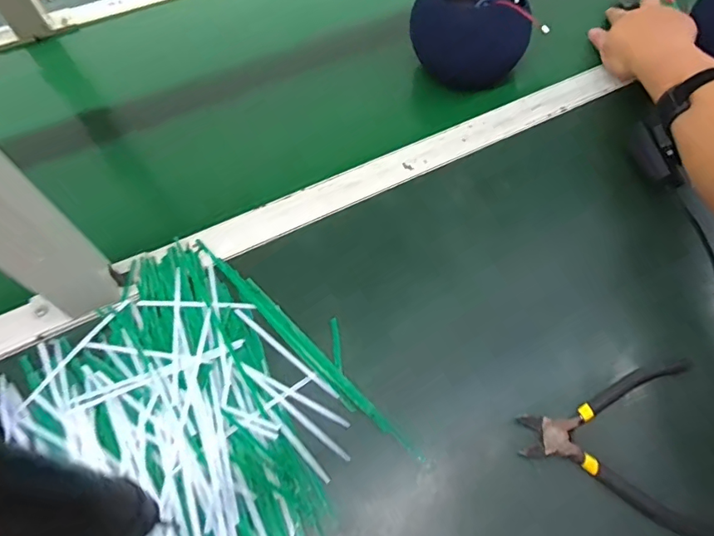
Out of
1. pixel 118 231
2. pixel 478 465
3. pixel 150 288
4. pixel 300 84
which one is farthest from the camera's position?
pixel 300 84

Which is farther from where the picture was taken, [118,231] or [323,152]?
[323,152]

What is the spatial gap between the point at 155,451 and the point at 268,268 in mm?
162

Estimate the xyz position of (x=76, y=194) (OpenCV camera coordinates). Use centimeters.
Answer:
(-44.7, -12.2, 83.3)

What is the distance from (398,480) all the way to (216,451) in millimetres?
129

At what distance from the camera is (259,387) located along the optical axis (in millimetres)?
390

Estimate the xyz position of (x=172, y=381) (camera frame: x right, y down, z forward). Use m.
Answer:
(-0.137, 0.084, 0.392)

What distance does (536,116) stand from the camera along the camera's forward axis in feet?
1.668

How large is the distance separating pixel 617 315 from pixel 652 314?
2.7 centimetres

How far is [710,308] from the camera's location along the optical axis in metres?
0.381

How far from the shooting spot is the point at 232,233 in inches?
18.56

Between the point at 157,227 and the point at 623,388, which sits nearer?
the point at 623,388

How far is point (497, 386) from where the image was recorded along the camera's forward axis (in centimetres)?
40.1

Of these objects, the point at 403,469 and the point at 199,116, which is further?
the point at 199,116

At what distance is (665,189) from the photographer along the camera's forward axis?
43.3 centimetres

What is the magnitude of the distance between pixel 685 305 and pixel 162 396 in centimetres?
42.8

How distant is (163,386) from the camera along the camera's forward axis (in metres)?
0.391

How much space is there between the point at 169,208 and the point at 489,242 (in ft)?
2.302

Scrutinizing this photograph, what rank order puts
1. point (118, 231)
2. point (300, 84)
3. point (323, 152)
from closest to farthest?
point (118, 231) < point (300, 84) < point (323, 152)

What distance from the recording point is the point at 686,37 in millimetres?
455

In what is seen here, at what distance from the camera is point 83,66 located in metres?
0.798

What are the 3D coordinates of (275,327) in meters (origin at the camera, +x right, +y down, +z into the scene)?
(-0.065, 0.047, 0.416)

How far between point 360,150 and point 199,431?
0.878m
